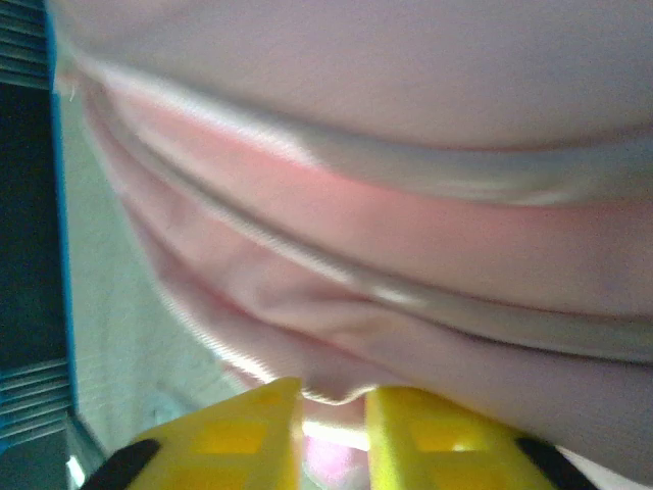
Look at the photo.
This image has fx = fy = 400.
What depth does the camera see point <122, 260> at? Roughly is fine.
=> About 39 cm.
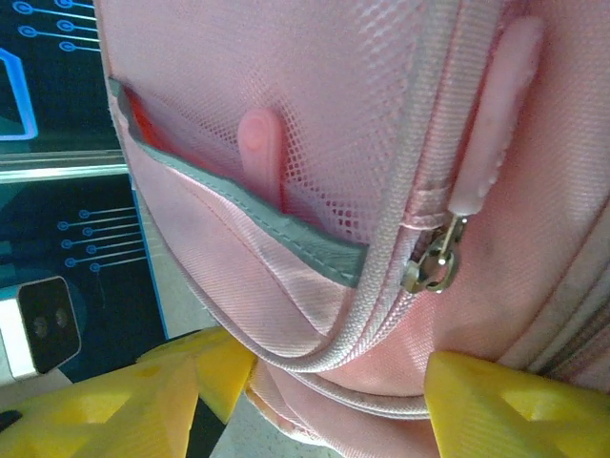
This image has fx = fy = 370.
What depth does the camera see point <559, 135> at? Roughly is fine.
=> About 6 cm.
